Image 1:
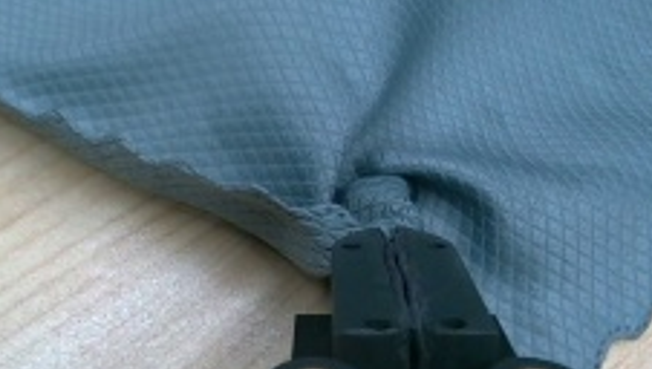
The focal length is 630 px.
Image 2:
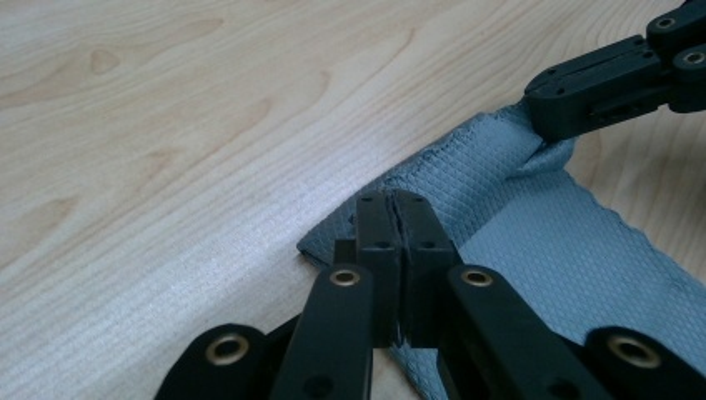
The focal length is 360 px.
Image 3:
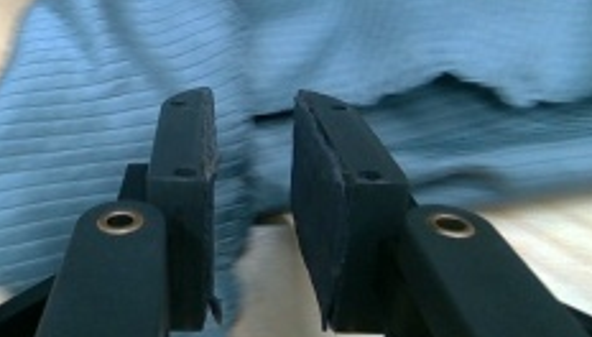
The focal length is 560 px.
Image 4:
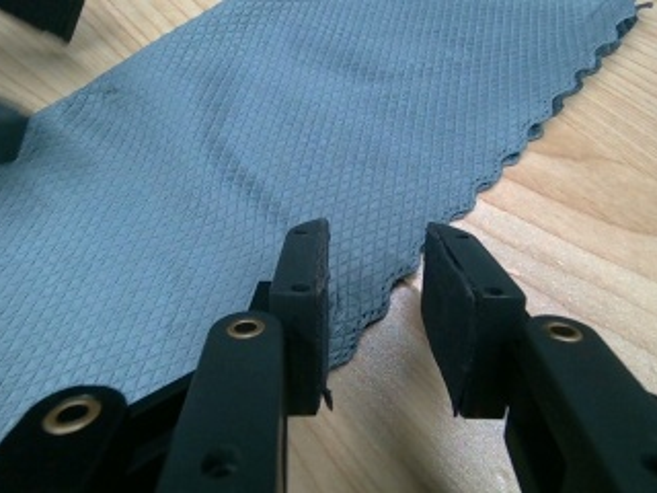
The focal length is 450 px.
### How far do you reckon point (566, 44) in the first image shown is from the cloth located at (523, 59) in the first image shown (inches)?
roughly 0.5 in

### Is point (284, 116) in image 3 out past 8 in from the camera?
No

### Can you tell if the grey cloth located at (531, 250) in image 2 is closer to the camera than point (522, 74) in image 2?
Yes

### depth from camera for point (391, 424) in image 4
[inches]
Approximately 3.8 in.

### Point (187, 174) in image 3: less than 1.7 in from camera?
No

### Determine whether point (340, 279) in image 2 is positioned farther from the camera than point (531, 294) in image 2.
No

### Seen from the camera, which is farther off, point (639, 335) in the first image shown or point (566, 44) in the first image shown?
Farther: point (566, 44) in the first image shown

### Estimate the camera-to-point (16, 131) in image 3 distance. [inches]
It's 3.5 in away.

